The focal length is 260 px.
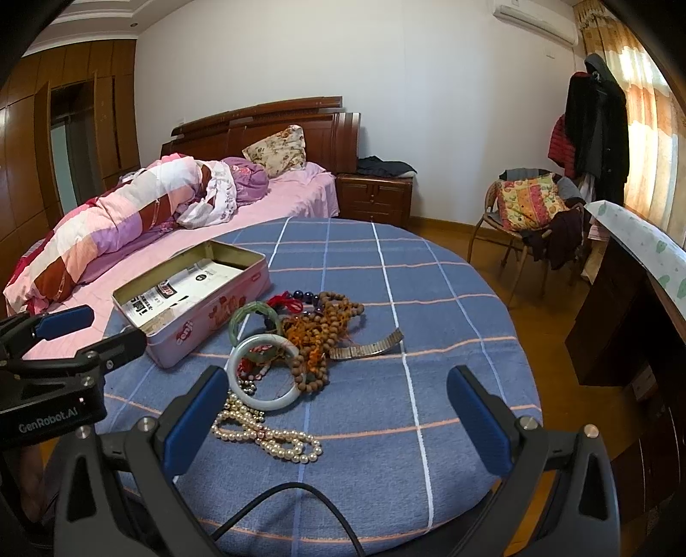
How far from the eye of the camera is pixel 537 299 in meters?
1.228

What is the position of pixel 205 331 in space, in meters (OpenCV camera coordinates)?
(-0.146, 0.043, 0.270)

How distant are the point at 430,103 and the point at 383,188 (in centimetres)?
83.2

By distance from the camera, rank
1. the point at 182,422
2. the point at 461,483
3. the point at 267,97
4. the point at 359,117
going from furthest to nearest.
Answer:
the point at 267,97 → the point at 359,117 → the point at 461,483 → the point at 182,422

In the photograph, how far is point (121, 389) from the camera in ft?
0.640

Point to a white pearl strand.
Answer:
(274, 436)

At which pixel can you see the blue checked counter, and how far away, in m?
(429,309), 0.314 m

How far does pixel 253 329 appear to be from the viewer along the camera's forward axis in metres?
0.295

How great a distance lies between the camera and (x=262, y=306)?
0.853 ft

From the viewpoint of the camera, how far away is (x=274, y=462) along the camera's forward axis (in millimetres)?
164

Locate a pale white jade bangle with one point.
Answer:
(263, 372)

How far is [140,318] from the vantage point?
0.291 metres

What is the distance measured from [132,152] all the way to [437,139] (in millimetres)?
3260

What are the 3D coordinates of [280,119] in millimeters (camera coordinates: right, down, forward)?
(-414, -1341, 1681)

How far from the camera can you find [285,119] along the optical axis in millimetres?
1671

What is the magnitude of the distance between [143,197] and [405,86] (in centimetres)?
185.7

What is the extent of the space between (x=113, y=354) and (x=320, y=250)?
1.212 feet

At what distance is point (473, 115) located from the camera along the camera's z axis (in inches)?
56.76

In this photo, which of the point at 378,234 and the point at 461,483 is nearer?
the point at 461,483

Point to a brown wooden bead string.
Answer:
(326, 329)

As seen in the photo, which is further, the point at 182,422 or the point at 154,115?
the point at 154,115
